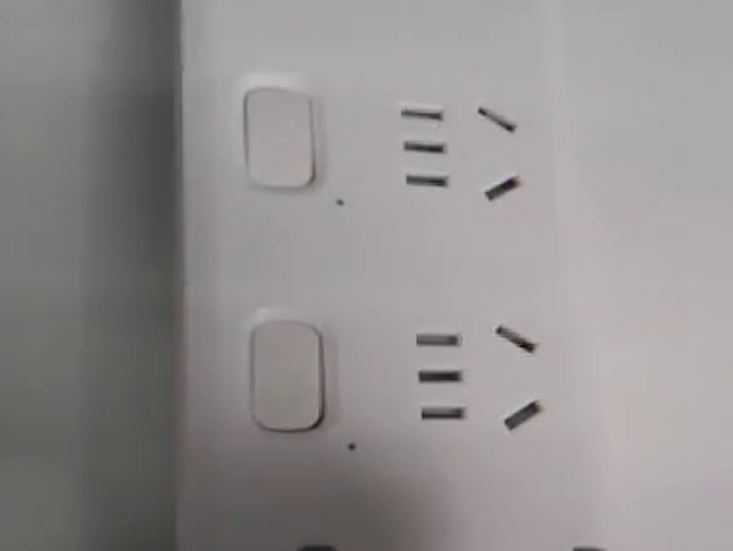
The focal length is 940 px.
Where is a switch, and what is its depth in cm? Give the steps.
Pixel: (279, 123)
Edge pixels: (278, 88), (281, 186)
Span in the image = sqrt((281 - 278)^2 + (186 - 88)^2) = 98 px
Real span: about 1.7 cm
Depth = focal length * real span / span in the image = 940 * 1.7 / 98 = 16.3 cm
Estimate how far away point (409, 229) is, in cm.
16.3
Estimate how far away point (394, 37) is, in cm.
17.0
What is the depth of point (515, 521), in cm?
15.7
